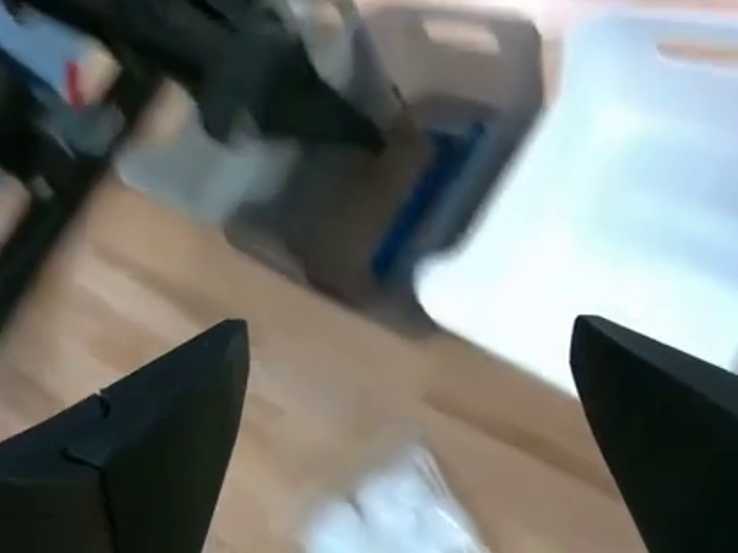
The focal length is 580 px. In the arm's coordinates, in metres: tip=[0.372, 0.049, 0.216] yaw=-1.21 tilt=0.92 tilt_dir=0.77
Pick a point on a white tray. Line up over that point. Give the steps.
White tray: pixel (642, 228)
Where the gripper would land: (601, 467)
Offset right in the picture ≈ 0.044 m
Offset up in the picture ≈ 0.128 m
Picture right, in the arm's axes = (cos(yaw), sin(yaw)) = (cos(-1.21), sin(-1.21)) = (0.353, -0.936)
Picture up, in the arm's axes = (-sin(yaw), cos(yaw)) = (0.936, 0.353)
Move = offset right × picture right + offset up × picture up = 0.044 × (0.353, -0.936) + 0.128 × (0.936, 0.353) = (0.135, 0.004) m
Target = tip + move = (0.372, 0.049) + (0.135, 0.004) = (0.507, 0.053) m
Distance to move = √(0.135² + 0.004²) = 0.135 m
Lined up before the move (within 0.02 m)? 0.135 ≥ 0.02, so no
